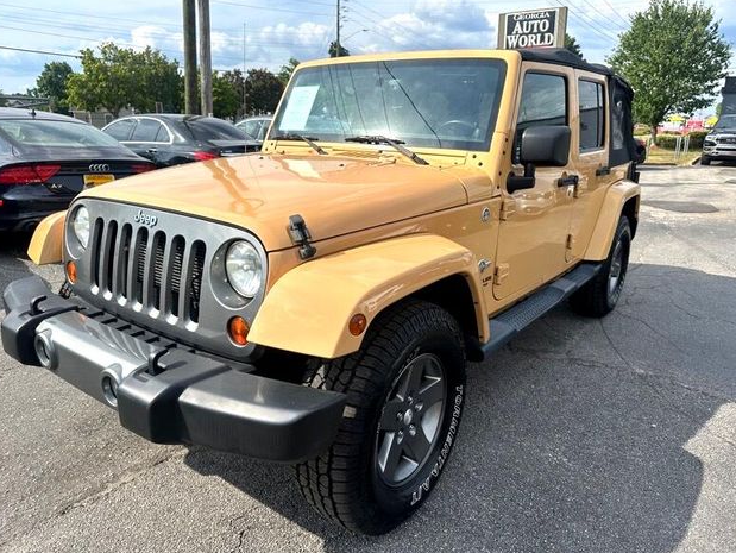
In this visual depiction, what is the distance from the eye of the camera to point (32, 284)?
9.04 ft

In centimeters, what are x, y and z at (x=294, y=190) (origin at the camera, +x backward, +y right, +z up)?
(-246, -30, 35)

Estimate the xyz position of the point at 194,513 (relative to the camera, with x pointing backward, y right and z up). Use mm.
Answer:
(-2484, -715, -975)

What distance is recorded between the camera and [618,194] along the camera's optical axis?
15.6 ft

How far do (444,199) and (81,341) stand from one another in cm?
160

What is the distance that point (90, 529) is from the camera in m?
2.37

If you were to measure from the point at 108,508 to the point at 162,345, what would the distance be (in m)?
0.81

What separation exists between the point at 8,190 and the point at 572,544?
224 inches

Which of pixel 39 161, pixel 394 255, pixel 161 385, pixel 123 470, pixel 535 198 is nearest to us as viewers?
pixel 161 385

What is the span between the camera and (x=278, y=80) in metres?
62.7

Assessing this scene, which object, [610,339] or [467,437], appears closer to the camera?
[467,437]

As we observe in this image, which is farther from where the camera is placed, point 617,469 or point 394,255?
point 617,469

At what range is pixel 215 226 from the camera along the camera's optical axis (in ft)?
7.06

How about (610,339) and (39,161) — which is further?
(39,161)

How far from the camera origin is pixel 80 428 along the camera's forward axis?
3.08 meters

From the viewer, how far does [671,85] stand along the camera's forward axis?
96.5 ft

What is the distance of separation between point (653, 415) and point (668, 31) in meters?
31.0

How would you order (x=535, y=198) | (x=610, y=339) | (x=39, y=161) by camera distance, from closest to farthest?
(x=535, y=198), (x=610, y=339), (x=39, y=161)

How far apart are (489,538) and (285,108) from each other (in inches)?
111

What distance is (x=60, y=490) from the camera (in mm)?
2594

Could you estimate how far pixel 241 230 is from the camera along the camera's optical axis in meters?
2.10

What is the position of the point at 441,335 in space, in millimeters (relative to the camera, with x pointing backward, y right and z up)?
(-2378, 291, -234)

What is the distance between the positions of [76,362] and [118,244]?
20.2 inches
